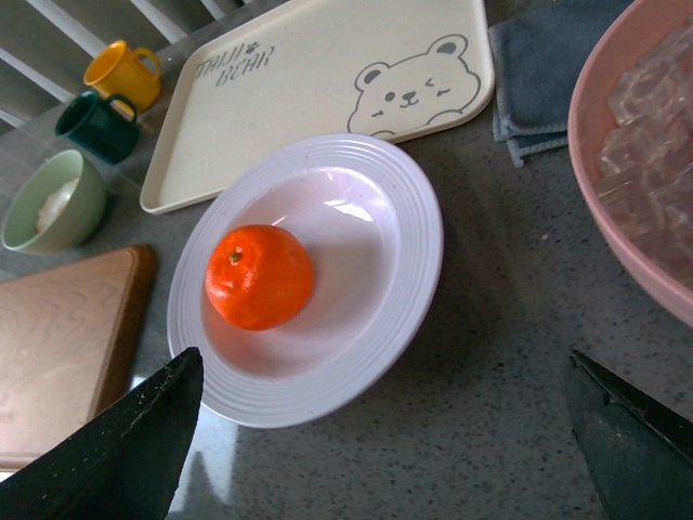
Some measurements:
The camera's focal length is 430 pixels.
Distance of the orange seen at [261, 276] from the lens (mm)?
Around 273 millimeters.
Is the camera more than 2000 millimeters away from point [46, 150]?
no
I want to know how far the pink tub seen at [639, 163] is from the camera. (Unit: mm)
I'd estimate 188 millimeters.
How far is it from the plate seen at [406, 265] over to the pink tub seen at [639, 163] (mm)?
Roughly 127 millimeters in a straight line.
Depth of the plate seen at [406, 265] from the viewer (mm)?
Looks like 262 millimeters.
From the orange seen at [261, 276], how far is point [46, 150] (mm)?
Close to 653 millimeters.
